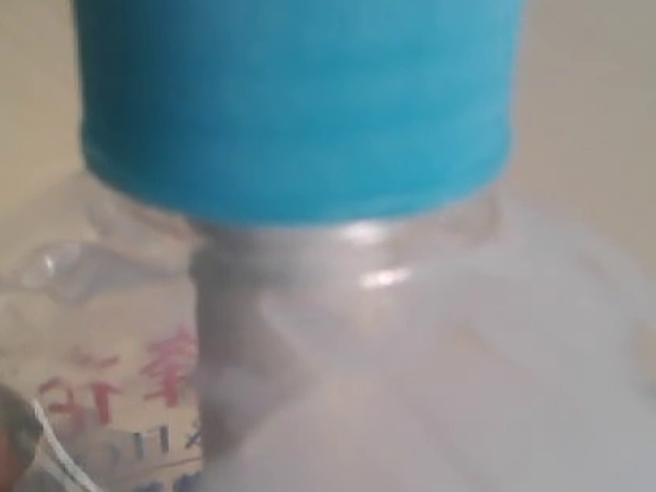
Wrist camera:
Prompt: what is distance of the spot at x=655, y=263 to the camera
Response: The distance from the camera to the spot at x=655, y=263 is 14.9 in.

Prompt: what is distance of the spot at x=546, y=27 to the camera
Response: The distance from the camera to the spot at x=546, y=27 is 14.9 in.

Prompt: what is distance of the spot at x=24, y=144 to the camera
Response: The distance from the camera to the spot at x=24, y=144 is 16.5 in.

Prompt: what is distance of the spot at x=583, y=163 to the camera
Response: The distance from the camera to the spot at x=583, y=163 is 15.2 in.

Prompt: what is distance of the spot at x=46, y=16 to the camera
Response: The distance from the camera to the spot at x=46, y=16 is 21.7 in.

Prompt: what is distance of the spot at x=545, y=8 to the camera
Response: The distance from the camera to the spot at x=545, y=8 is 14.8 in.

